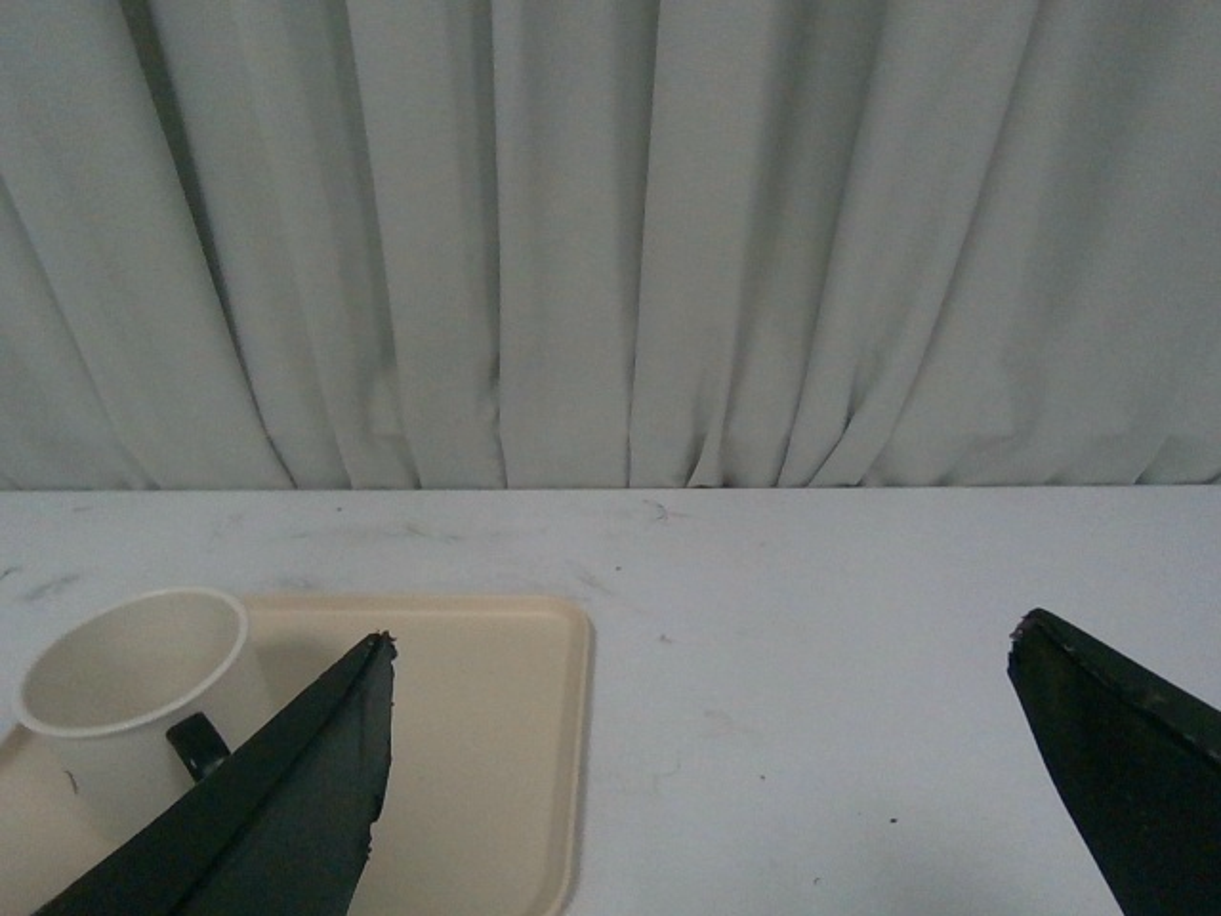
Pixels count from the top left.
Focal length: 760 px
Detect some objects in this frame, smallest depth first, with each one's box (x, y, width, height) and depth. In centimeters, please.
1. white cup: [15, 588, 260, 254], 34.4 cm
2. beige tray: [0, 595, 591, 321], 36.7 cm
3. gray curtain: [0, 0, 1221, 489], 50.3 cm

